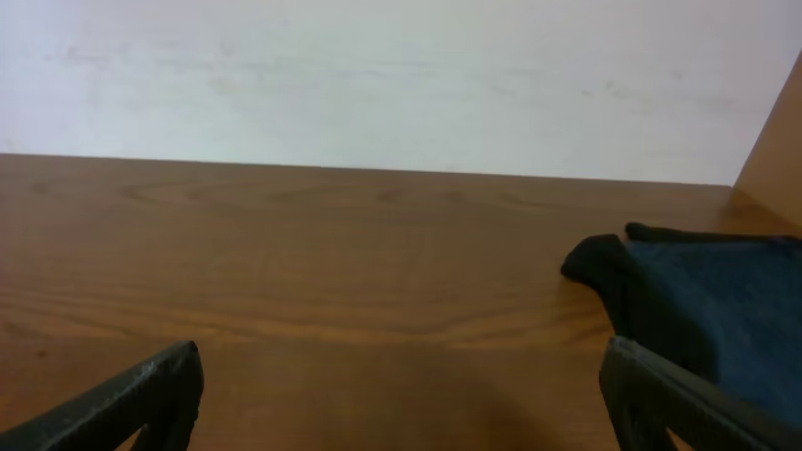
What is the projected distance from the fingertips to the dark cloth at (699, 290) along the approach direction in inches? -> 8.2 inches
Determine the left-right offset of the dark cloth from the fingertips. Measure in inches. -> right by 9.7 inches
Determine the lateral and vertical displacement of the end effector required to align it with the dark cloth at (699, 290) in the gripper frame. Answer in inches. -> right by 9.7 inches, down by 4.6 inches
